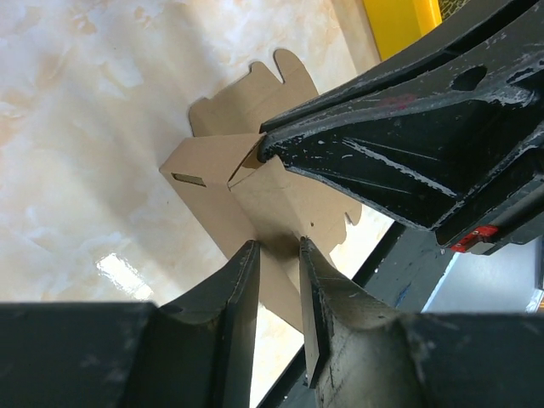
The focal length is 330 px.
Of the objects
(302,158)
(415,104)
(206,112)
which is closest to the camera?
(415,104)

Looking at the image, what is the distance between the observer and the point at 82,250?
0.559 ft

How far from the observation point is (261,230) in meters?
0.140

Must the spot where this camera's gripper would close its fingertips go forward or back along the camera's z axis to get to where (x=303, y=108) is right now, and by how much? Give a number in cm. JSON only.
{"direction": "back", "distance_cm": 2.0}

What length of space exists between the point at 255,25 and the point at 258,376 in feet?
0.841

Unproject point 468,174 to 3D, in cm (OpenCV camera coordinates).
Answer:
(6.9, -1.1, 11.7)

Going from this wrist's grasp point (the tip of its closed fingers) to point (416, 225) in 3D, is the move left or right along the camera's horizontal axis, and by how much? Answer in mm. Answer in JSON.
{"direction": "right", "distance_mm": 57}

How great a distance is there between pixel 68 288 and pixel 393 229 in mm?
299

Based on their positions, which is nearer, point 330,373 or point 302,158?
point 330,373

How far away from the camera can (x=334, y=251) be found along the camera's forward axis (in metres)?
0.297

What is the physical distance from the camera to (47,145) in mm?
154

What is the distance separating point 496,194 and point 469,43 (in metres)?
0.050

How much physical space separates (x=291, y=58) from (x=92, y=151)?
0.479ft

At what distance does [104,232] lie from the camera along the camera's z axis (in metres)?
0.176

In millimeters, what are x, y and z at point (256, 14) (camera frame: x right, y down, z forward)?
(-13, -122, 212)

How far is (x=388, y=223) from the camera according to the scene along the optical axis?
344mm

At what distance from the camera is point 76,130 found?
0.160 meters

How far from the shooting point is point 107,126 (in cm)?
16.9

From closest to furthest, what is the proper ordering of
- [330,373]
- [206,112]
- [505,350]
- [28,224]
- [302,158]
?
[505,350] → [330,373] → [302,158] → [28,224] → [206,112]

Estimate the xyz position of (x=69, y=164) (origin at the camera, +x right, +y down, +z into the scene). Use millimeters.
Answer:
(-101, -20, 161)

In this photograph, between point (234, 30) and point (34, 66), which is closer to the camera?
point (34, 66)

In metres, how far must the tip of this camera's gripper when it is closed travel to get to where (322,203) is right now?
0.131

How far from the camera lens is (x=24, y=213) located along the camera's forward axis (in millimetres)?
153

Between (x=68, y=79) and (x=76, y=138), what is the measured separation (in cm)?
2.8

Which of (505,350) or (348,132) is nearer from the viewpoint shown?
(505,350)

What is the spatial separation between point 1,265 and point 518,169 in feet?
0.691

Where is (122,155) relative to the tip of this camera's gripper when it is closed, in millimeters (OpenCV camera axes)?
(-83, -45, 26)
